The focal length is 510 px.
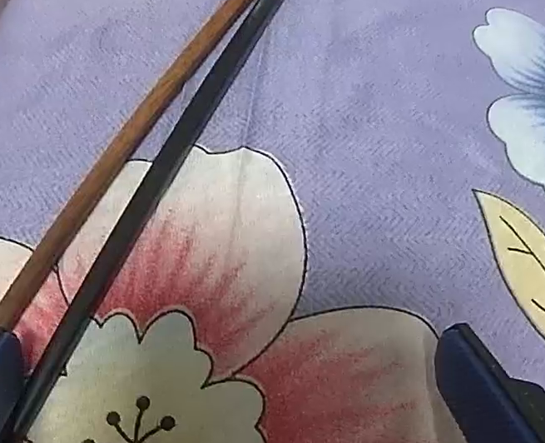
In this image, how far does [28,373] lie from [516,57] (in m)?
0.210

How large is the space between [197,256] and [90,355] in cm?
3.8

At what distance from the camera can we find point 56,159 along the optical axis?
14.3cm

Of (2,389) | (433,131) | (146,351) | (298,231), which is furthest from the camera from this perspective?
(433,131)

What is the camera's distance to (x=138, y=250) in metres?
0.131

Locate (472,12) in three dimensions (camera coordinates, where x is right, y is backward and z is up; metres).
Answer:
(0.092, -0.204, 0.092)

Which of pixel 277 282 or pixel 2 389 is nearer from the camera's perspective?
pixel 2 389

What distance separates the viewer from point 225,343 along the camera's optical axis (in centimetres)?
12.1

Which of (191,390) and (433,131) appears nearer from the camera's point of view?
(191,390)

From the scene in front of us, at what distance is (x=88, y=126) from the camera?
0.151m

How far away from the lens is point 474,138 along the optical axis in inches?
6.45

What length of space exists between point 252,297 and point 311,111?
67mm

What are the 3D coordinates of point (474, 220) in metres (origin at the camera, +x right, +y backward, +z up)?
(0.061, -0.147, 0.000)

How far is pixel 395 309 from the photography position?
5.12 inches

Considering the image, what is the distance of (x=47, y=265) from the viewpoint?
124 millimetres

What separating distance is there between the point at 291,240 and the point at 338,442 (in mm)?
55

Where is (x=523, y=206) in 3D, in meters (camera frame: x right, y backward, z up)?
(0.081, -0.151, 0.004)

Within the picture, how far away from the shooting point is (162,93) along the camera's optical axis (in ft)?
0.515

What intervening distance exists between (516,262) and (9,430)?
144 mm

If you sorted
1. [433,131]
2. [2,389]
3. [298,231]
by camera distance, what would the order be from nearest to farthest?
[2,389] < [298,231] < [433,131]

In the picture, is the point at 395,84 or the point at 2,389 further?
the point at 395,84

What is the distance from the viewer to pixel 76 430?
0.346 feet

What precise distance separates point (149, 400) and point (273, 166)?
7.5 cm
